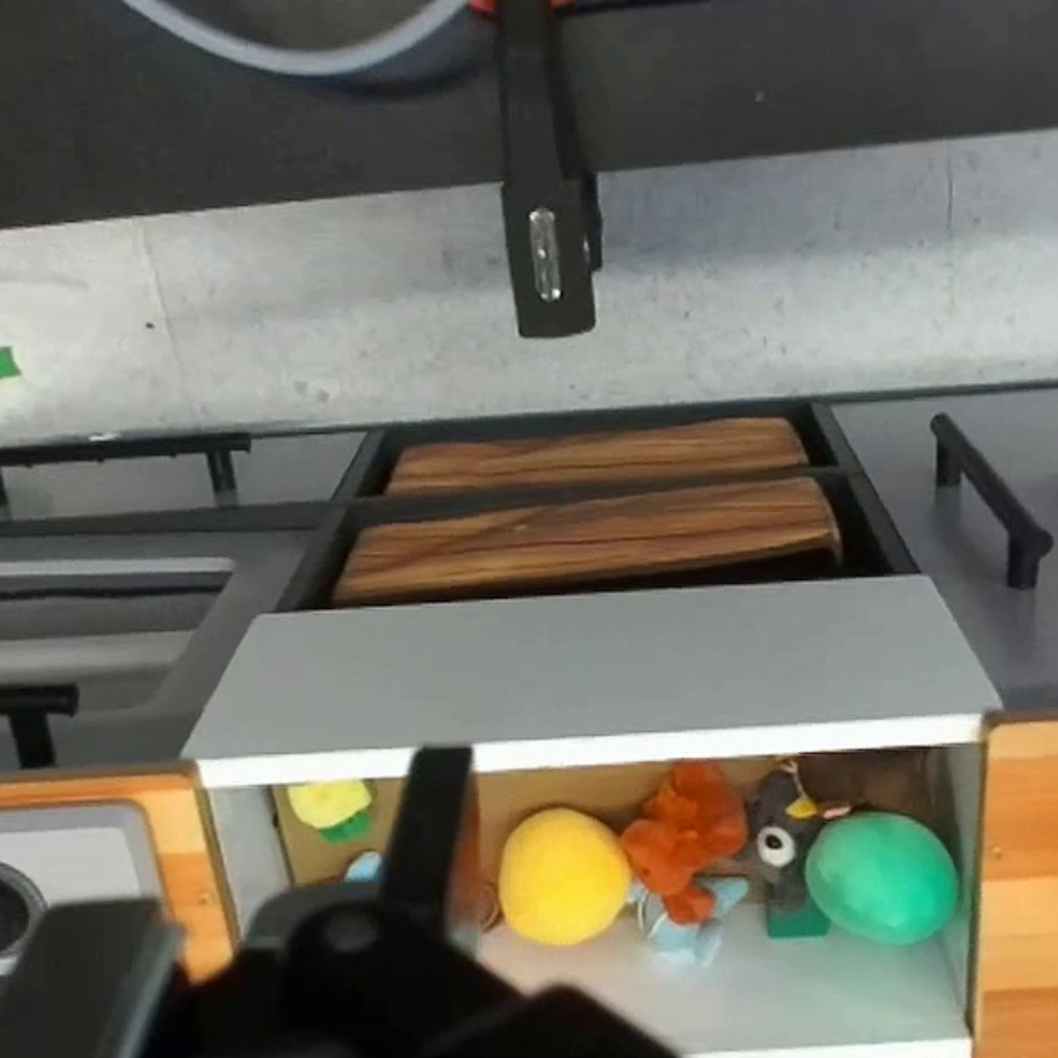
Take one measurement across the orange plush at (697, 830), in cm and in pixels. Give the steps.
Actual size ≈ 6.9 cm
Edge pixels: (652, 892), (729, 787)
Apparent size = √((729 − 652)² + (892 − 787)²) = 130 px
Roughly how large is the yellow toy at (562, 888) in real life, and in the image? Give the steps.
Actual size ≈ 7.1 cm
Edge pixels: (550, 945), (579, 812)
Apparent size = √((579 − 550)² + (945 − 812)²) = 136 px
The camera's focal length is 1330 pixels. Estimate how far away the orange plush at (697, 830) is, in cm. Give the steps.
Depth = focal length × actual size ÷ apparent size = 1330 × 6.9 ÷ 130 = 70.6 cm
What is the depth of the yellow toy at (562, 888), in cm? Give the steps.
Depth = focal length × actual size ÷ apparent size = 1330 × 7.1 ÷ 136 = 69.4 cm
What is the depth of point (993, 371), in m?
1.092
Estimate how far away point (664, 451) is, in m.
0.952
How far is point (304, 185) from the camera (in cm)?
33.9
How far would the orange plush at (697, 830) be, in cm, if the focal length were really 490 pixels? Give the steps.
Depth = focal length × actual size ÷ apparent size = 490 × 6.9 ÷ 130 = 26.0 cm
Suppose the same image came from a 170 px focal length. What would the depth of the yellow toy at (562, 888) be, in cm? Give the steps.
Depth = focal length × actual size ÷ apparent size = 170 × 7.1 ÷ 136 = 8.9 cm
